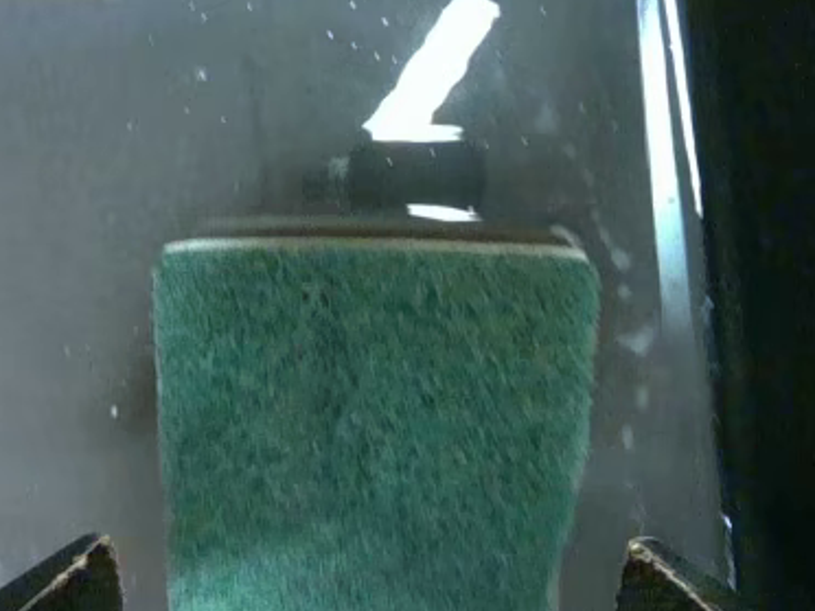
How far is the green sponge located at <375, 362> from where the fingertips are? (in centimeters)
3.1
